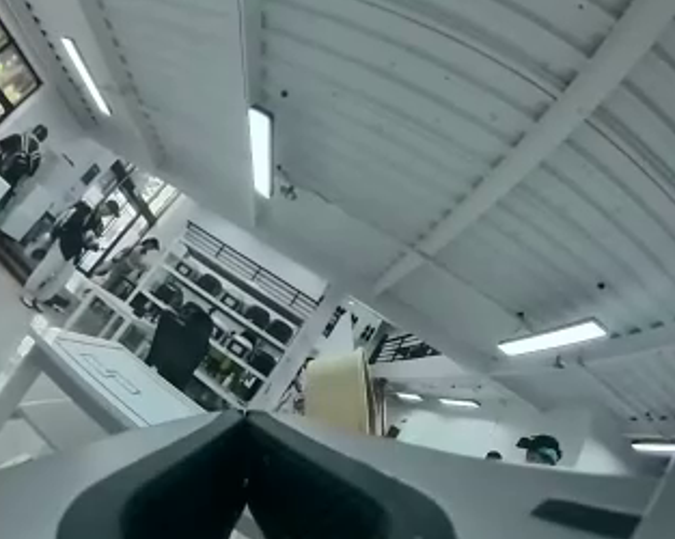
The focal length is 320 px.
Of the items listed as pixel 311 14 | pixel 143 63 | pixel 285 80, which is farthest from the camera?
pixel 143 63

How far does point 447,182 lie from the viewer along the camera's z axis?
2.612m

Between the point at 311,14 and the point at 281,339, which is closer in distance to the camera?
the point at 311,14

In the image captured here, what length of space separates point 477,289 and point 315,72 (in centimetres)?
270.3

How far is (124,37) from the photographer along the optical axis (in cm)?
245.4

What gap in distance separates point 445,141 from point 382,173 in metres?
0.711

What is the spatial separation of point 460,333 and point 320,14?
14.073ft

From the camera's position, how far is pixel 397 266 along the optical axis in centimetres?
394.6

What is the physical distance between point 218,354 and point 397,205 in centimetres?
265.8

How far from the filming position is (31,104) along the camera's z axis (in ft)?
10.404

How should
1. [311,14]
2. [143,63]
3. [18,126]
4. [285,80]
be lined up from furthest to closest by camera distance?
[18,126] → [143,63] → [285,80] → [311,14]

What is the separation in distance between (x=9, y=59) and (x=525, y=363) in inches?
336.23

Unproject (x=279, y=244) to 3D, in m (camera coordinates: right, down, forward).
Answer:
(-0.853, -0.369, 4.780)

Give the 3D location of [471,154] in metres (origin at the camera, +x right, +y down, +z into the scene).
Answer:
(0.973, -0.795, 2.268)

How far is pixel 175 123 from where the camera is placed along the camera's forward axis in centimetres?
359.3

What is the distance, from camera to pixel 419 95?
6.710ft

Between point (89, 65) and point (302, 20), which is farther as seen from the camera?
point (89, 65)

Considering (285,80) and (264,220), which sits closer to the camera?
(285,80)

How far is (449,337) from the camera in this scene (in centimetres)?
476.5

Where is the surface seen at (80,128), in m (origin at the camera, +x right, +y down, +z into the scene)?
(-4.315, -2.505, 4.149)

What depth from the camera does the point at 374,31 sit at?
69.09 inches

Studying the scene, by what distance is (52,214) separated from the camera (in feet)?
14.254

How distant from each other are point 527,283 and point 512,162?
153.8cm
